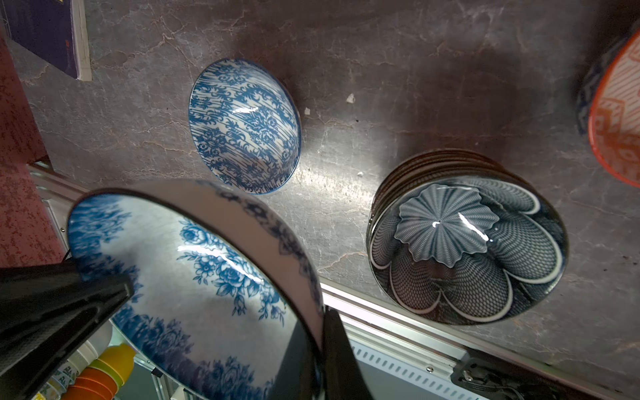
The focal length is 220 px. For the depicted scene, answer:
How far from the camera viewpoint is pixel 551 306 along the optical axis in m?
0.256

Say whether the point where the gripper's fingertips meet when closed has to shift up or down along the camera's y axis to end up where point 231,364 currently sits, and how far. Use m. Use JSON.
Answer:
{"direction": "down", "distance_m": 0.040}

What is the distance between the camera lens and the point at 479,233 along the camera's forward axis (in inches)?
7.08

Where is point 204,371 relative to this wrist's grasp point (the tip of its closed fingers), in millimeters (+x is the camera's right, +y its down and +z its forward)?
(-64, 42, 32)

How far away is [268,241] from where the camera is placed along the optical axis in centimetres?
7.5

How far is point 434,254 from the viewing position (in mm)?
197

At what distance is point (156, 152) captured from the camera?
1.070ft

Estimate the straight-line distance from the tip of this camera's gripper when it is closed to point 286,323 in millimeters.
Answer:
43

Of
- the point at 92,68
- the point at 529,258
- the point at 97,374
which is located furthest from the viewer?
the point at 97,374

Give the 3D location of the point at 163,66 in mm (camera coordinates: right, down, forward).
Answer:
(-183, -144, 269)

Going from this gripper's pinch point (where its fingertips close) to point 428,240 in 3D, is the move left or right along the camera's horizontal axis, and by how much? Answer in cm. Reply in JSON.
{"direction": "right", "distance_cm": 9.8}

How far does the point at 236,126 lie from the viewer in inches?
10.08

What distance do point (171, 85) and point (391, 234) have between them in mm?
301

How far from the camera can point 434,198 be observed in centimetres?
18.0

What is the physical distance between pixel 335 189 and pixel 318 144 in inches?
2.12

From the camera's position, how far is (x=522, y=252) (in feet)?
0.509

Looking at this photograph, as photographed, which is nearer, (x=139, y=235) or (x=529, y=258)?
(x=139, y=235)

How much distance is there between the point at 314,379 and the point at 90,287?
4.13 inches

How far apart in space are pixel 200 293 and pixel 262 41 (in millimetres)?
222

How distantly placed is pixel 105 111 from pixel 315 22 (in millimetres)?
326

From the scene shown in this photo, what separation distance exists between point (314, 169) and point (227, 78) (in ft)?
0.408

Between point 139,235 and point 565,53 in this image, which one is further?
point 565,53

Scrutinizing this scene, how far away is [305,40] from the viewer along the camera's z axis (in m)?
0.217

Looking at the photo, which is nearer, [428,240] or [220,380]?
[220,380]

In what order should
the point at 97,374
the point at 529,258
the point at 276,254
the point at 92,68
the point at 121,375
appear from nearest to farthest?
the point at 276,254
the point at 529,258
the point at 92,68
the point at 97,374
the point at 121,375

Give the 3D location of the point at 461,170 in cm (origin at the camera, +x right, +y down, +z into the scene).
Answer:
(8.8, -1.4, 13.6)

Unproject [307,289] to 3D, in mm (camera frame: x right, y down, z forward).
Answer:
(-3, 30, 78)
